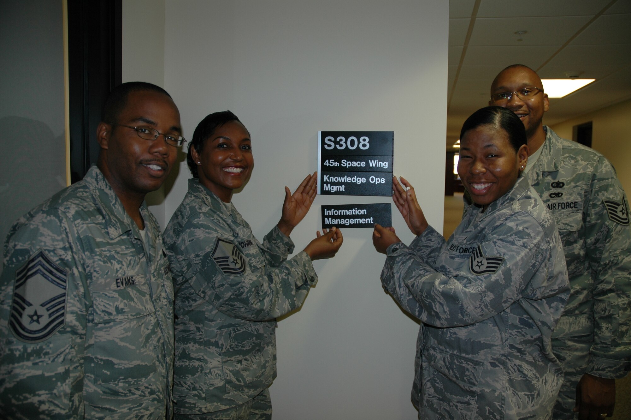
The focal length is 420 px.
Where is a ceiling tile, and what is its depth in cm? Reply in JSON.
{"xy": [529, 24], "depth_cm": 212.2}
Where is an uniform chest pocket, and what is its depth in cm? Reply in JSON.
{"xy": [124, 334], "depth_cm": 69.3}
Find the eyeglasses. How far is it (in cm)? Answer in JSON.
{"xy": [154, 134], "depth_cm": 78.0}
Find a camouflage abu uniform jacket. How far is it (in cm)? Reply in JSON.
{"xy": [226, 301], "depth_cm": 86.3}
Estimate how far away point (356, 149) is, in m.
1.120
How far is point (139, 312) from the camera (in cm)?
72.4
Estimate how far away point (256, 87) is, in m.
1.156
